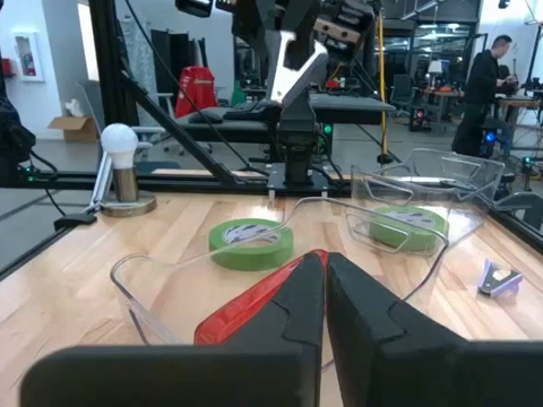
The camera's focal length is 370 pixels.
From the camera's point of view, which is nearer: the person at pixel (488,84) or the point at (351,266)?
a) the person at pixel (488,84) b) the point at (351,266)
b) the point at (351,266)
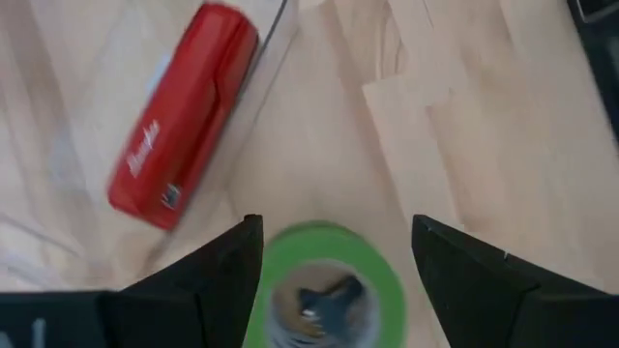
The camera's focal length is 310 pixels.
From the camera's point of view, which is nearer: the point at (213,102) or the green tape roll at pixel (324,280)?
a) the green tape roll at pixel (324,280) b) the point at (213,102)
b) the point at (213,102)
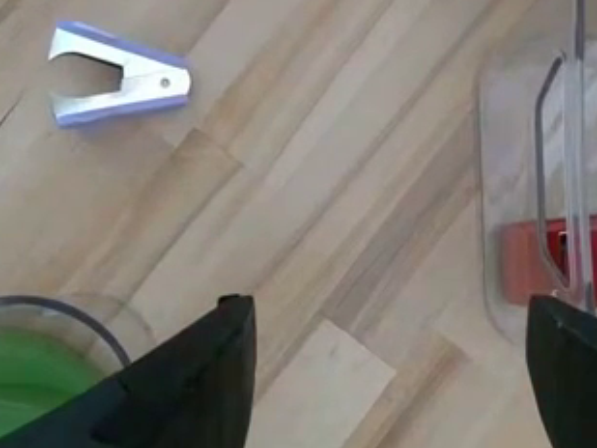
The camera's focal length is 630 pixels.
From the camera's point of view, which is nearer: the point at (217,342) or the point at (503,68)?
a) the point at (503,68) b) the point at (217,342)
b) the point at (217,342)
